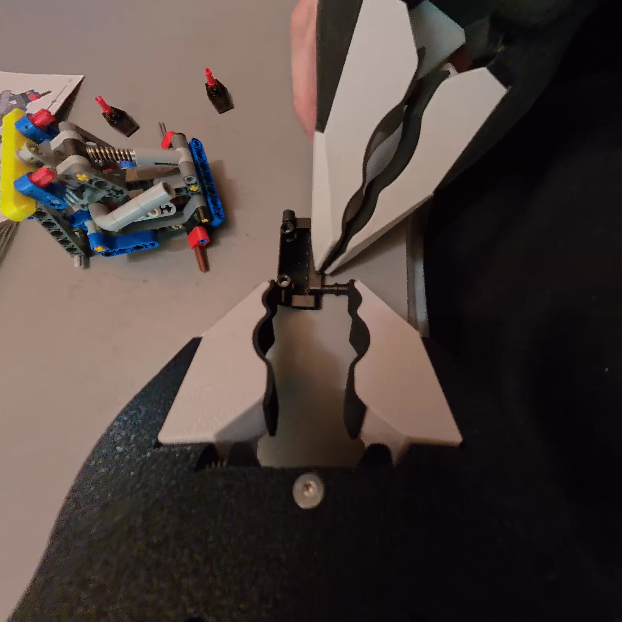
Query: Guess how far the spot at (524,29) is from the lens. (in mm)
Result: About 90 millimeters.
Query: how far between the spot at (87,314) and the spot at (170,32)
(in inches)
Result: About 9.5 inches.
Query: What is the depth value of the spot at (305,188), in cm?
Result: About 17.3 centimeters.
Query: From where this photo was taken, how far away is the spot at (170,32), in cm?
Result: About 21.6 centimeters.
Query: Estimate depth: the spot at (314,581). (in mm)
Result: About 40 millimeters.
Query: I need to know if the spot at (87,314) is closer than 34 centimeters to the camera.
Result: Yes.
